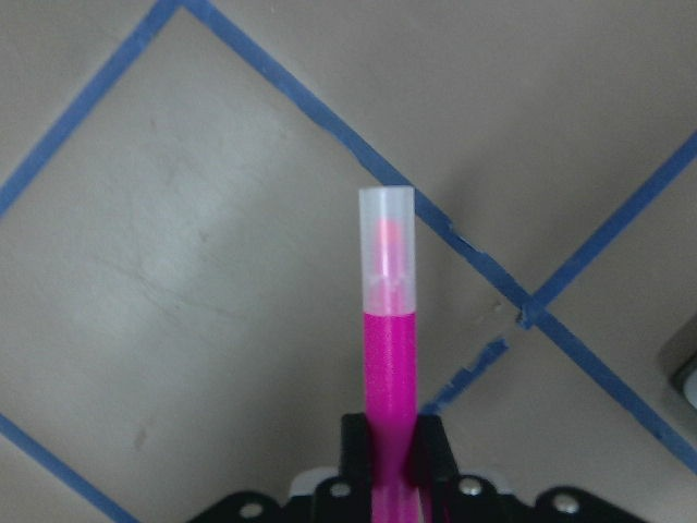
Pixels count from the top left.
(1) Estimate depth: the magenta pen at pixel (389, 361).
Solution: 14.8 cm
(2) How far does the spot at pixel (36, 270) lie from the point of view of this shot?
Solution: 25.0 cm
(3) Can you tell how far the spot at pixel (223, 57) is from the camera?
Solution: 23.5 cm
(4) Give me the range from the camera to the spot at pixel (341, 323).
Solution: 25.3 cm
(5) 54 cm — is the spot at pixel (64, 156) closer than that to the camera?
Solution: yes
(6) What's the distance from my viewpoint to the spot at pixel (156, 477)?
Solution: 26.6 cm
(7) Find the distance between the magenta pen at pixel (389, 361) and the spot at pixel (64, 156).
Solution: 19.3 cm
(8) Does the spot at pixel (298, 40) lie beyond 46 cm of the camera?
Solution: no
